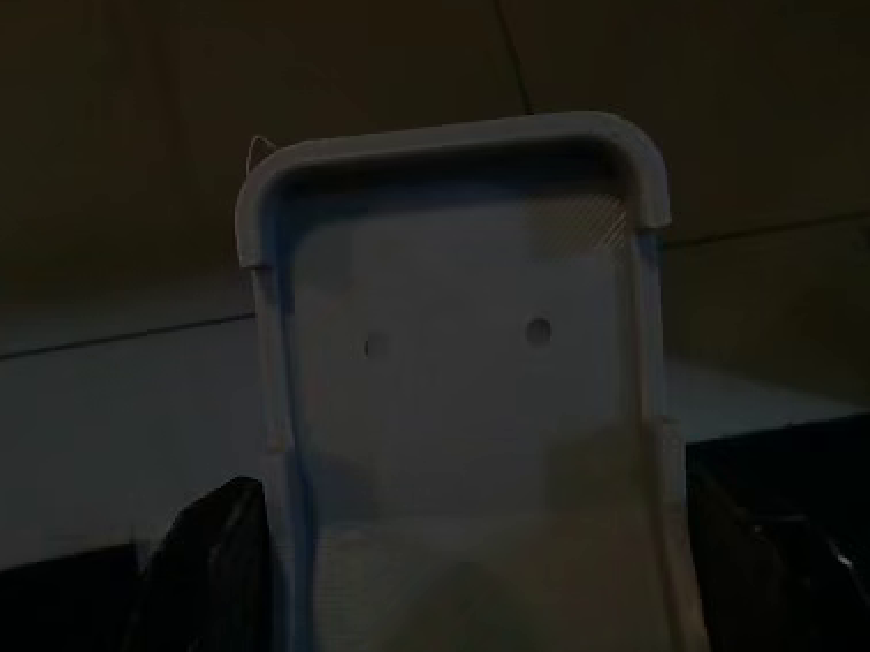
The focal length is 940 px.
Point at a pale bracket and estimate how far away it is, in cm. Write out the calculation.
Position in the image: (472, 517)
Edge pixels: (277, 528), (685, 489)
Size in pixels = √((685 - 277)² + (528 - 489)²) = 410 px
True size ≈ 4.6 cm
Depth = focal length × true size / size in pixels = 940 × 4.6 / 410 = 10.5 cm
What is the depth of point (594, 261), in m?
0.108
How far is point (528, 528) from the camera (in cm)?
10.8
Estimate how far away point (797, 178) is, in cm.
85.1
